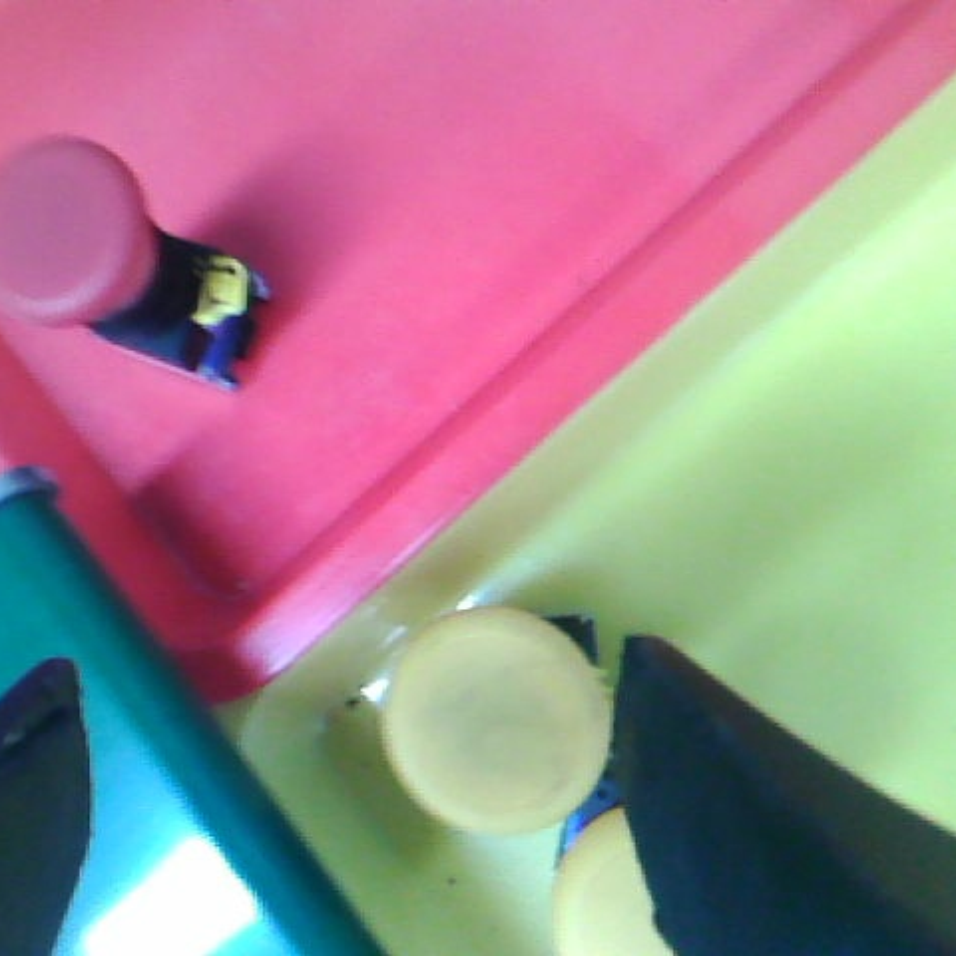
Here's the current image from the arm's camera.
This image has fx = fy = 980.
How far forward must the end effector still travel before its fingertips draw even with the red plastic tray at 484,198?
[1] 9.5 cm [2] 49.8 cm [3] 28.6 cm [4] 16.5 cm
4
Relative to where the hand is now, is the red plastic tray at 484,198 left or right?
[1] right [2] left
1
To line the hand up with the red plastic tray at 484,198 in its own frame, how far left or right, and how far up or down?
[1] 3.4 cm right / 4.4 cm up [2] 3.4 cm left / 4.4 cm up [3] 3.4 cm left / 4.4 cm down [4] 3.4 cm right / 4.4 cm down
1
